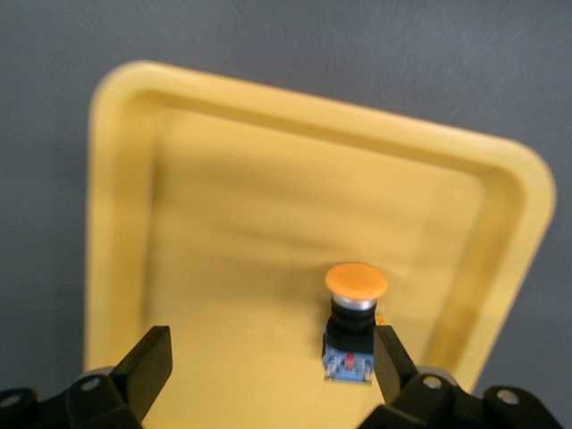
- Depth of point (336, 376) from the viewer (m)?
- About 0.236m.
- How far off is point (273, 129) from whoever took this picture (m)?
- About 0.219m.
- Need the farther of point (122, 98) and point (174, 188) from the camera.
- Point (174, 188).
- How far off is point (228, 44) from whoever took this picture (m)?
- About 0.211m.
